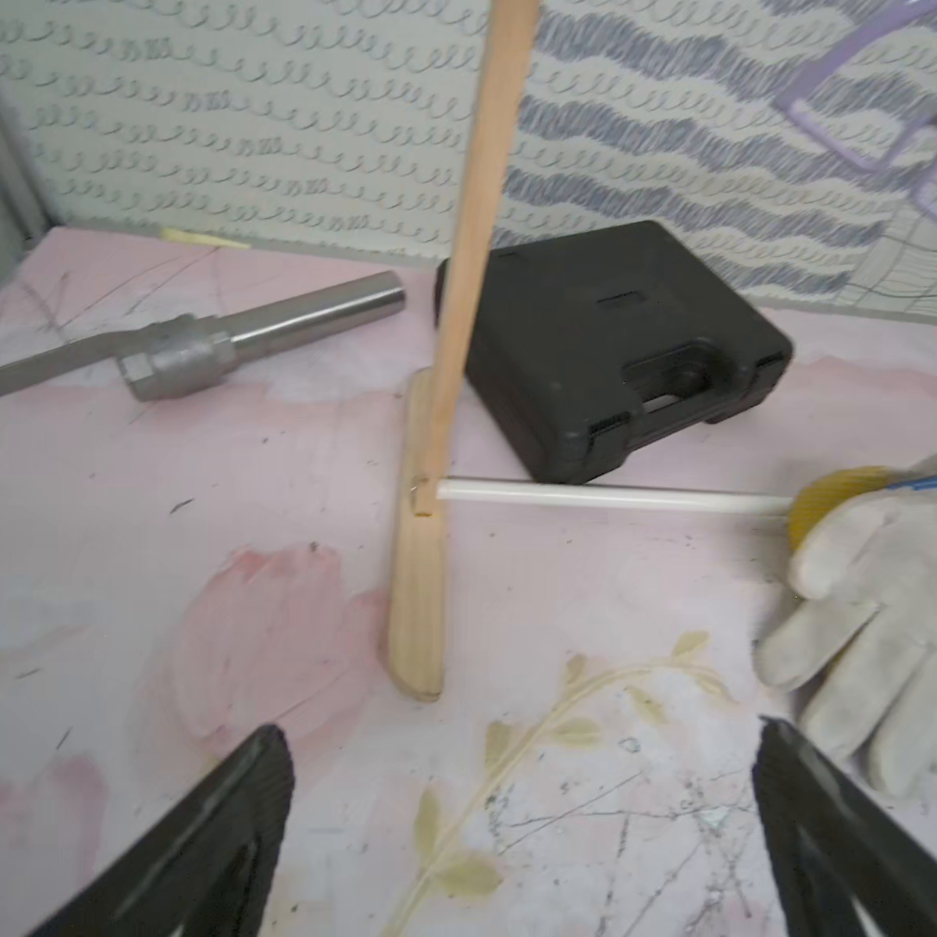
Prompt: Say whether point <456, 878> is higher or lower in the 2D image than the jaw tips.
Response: Lower.

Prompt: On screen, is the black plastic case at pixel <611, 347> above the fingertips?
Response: Yes.

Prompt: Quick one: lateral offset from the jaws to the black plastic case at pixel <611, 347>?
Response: Right: 6.2 cm.

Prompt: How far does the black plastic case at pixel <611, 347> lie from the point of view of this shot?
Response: 36.8 cm.

